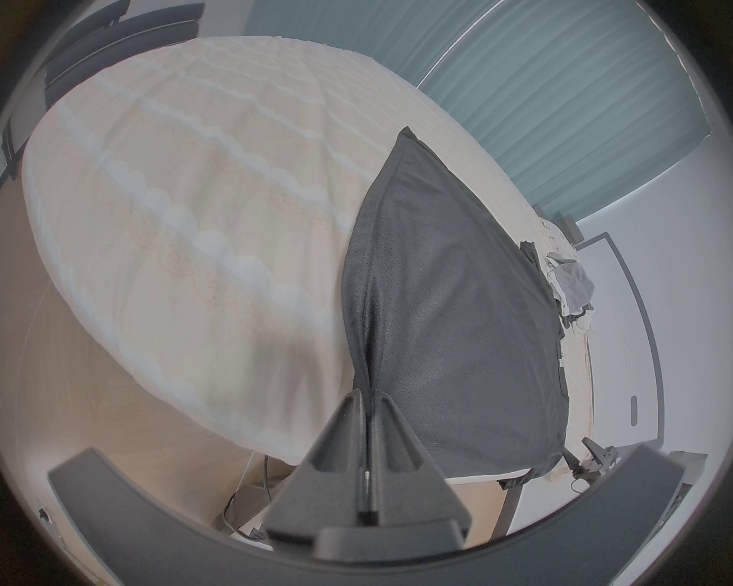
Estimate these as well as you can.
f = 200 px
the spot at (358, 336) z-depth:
0.114 m
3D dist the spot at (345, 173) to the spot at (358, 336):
0.152 m
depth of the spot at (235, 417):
0.080 m
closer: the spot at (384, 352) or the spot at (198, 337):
The spot at (198, 337)
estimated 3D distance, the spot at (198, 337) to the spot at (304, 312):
0.058 m
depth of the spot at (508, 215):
0.474 m
